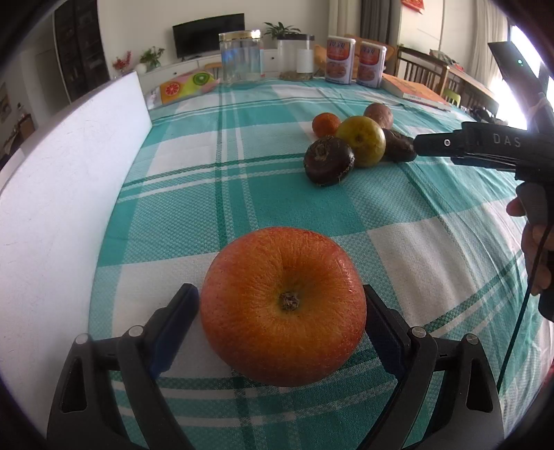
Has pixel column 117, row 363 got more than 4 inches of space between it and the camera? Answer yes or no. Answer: no
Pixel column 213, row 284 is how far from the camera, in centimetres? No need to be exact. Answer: Depth: 7 centimetres.
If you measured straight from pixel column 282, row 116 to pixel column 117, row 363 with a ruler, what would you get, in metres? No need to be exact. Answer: Roughly 0.30 metres.
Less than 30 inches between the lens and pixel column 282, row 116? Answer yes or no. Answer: yes
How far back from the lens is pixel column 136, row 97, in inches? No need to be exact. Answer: The depth is 8 inches.
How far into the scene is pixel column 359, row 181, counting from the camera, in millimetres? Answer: The camera is 172 millimetres from pixel column 359, row 181.
